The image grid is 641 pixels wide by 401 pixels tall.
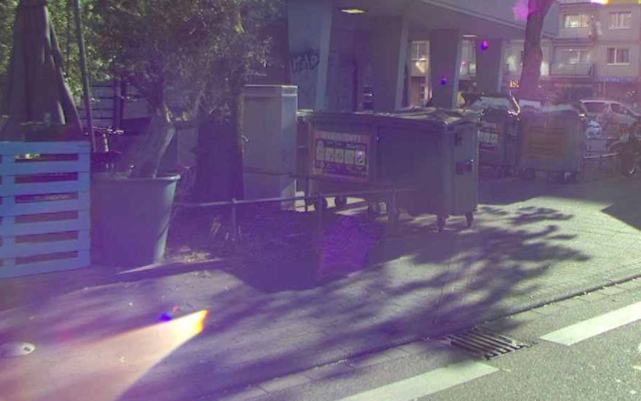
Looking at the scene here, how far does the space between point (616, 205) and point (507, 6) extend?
14.4 meters

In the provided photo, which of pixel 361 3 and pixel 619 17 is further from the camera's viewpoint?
pixel 619 17

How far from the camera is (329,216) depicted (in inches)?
344

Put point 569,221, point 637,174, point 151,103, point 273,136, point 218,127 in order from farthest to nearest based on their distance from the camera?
point 637,174, point 273,136, point 569,221, point 218,127, point 151,103

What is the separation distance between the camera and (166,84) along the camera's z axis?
624 centimetres

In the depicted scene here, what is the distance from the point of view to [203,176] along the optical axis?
8.02 m

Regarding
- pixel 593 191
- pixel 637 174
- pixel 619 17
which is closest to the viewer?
pixel 593 191

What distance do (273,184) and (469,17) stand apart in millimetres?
15210

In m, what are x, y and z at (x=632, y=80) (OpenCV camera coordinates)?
(25.74, -9.36, 55.54)

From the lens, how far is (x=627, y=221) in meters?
8.86

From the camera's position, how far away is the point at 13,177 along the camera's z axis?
227 inches

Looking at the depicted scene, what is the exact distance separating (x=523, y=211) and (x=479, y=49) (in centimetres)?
2107

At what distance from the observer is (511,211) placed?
941 centimetres

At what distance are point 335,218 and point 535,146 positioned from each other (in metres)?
6.18

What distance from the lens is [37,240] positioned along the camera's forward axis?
7305mm

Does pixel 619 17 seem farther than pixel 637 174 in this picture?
Yes

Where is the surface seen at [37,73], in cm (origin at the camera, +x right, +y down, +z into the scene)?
(-285, -125, 745)

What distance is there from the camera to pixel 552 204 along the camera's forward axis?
1005 cm

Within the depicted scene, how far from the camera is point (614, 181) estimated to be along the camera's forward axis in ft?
41.9

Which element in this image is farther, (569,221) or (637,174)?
(637,174)

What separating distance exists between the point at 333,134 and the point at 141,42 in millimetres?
3605

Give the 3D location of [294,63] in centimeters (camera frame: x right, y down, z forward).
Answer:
(-69, -360, 1932)

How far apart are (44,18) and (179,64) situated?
8.99 ft
